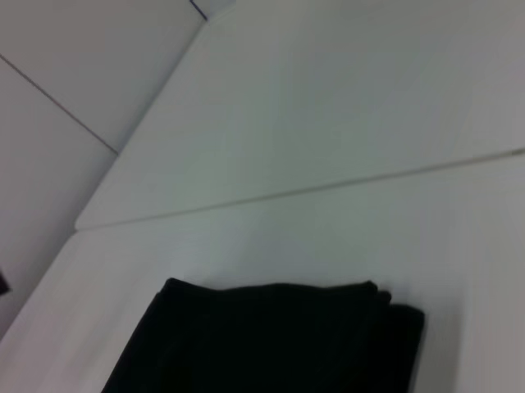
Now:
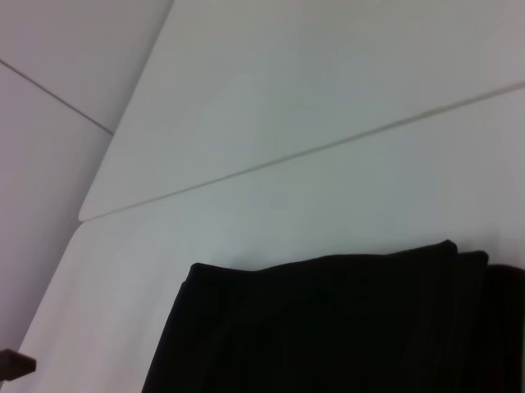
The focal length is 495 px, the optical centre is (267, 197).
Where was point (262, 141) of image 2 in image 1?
[245, 178]
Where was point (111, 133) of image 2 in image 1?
[117, 153]
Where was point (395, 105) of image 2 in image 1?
[356, 164]
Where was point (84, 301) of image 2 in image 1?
[67, 302]
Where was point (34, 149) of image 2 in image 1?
[44, 158]
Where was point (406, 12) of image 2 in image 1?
[378, 87]
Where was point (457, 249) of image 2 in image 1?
[377, 288]
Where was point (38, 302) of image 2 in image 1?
[24, 300]
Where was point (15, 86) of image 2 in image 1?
[36, 100]
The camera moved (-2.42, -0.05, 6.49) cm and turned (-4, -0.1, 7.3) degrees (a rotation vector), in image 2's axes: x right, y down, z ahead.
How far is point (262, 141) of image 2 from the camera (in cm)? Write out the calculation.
Same point in image 1: (245, 178)
Lens distortion: small
Without the rotation = (245, 178) rotated by (4, 0.1, -7.3) degrees = (241, 146)
Shift in x = 241 - 262 = -21 px
Pixels from centre = 241 - 267 = -26 px
Depth = (focal length · move right - pixels from centre · move ahead) / shift = (495 · (-2.42) - (-26) · 6.49) / (-21) = (-1197.9 - (-168.74)) / (-21) = -1029.16 / (-21) = 49.0 cm
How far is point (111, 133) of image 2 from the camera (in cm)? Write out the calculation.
Same point in image 1: (117, 153)
Lens distortion: small
Without the rotation = (117, 153) rotated by (4, 0.1, -7.3) degrees = (110, 138)
Shift in y = 138 - 133 = 5 px, too small to triangulate
Estimated depth ≈ 86.1 cm
